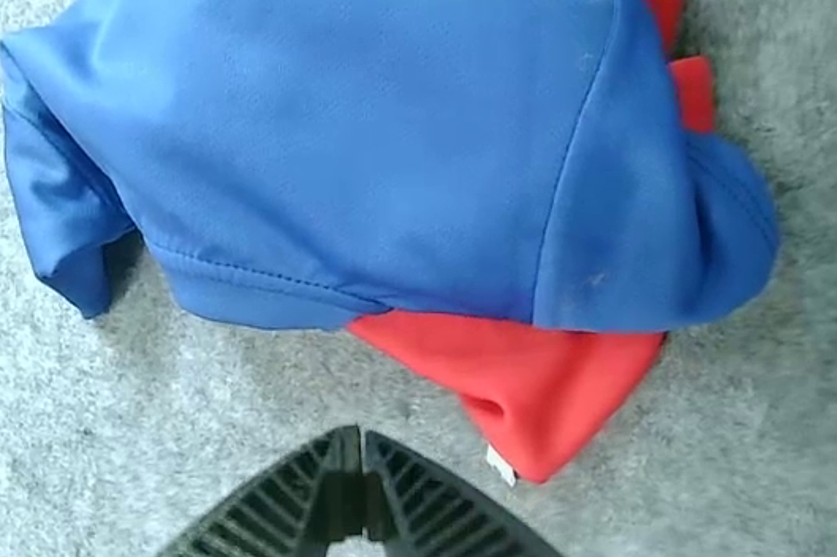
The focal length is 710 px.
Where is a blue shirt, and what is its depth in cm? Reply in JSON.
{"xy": [372, 135], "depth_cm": 20.5}
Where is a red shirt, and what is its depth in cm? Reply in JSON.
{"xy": [568, 390], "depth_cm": 24.2}
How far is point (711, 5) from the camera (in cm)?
24.7
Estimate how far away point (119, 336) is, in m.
0.329
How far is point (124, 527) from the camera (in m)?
0.329
